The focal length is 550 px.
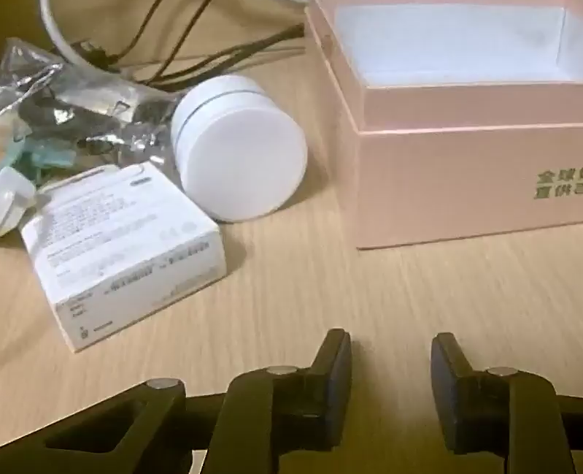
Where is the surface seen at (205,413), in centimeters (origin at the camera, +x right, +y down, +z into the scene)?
(-1.6, 3.1, 9.5)

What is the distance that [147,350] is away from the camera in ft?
0.607

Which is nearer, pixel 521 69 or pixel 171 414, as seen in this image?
pixel 171 414

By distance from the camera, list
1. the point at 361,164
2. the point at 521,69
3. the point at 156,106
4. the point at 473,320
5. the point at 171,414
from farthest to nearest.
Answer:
1. the point at 521,69
2. the point at 156,106
3. the point at 361,164
4. the point at 473,320
5. the point at 171,414

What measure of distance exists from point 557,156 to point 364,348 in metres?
0.112

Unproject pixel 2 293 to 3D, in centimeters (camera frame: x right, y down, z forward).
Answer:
(-12.5, 2.4, 21.3)

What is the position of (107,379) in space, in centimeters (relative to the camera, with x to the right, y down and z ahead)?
(-6.3, 4.7, 17.4)

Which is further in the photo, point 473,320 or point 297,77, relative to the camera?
point 297,77

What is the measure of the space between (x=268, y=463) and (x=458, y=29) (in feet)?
1.177

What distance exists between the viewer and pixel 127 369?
178 millimetres

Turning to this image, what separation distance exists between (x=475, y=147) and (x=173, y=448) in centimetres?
16.4

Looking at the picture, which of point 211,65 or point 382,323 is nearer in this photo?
point 382,323

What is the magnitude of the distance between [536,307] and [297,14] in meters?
0.309

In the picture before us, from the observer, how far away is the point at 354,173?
8.20 inches

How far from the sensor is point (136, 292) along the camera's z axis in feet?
0.635

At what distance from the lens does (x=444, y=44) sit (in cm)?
36.5

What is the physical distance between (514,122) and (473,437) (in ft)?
0.466

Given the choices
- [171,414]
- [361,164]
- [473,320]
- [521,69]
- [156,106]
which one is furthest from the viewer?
[521,69]

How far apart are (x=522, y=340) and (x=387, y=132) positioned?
8.9 cm

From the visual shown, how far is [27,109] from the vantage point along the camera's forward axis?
26.8 centimetres

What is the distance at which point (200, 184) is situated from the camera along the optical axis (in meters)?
0.225

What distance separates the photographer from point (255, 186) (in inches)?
9.19

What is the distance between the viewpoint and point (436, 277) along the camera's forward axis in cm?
20.3
